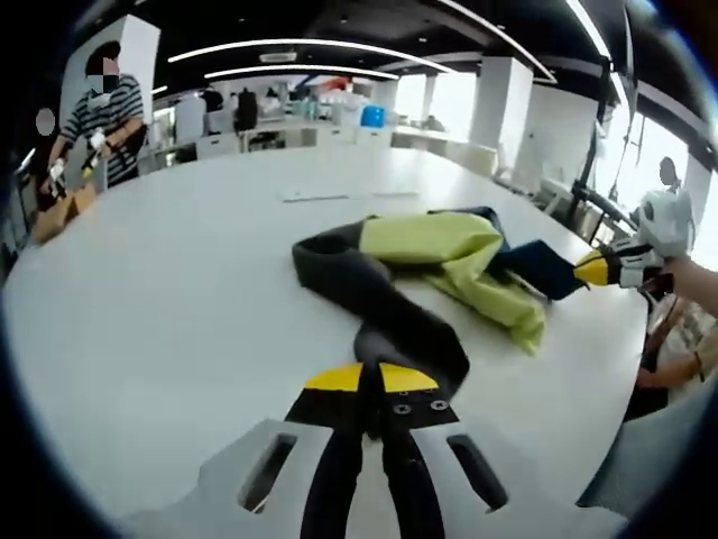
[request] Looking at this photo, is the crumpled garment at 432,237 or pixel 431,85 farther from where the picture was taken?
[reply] Pixel 431,85.
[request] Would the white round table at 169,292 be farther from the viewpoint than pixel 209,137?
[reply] No.
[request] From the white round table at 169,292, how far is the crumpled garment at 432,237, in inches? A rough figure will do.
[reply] 12 inches.
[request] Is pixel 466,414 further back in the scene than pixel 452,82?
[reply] No.
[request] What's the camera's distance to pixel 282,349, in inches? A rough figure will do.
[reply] 7 inches.
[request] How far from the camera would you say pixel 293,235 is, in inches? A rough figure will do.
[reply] 13 inches.
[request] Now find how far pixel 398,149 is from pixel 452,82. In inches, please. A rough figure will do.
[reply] 197 inches.
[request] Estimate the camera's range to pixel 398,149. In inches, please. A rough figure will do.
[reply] 40 inches.
